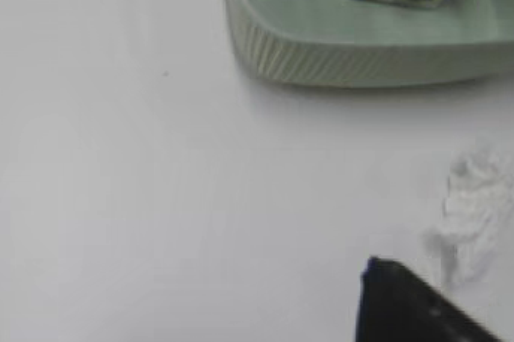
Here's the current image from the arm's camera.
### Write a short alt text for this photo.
A pale green ribbed container and a crumpled white item on a white surface, with a dark gripper part at the bottom.

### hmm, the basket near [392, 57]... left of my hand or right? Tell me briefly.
Horizontally, the basket near [392, 57] is offset from the gripper to the right.

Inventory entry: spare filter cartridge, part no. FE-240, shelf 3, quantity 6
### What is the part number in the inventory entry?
FE-240

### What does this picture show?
It shows a white surface with part of a light green ribbed container at the top, something white and crumpled at the right, and a black part, probably the gripper, at the lower right.

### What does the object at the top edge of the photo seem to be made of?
It seems to be made of plastic.

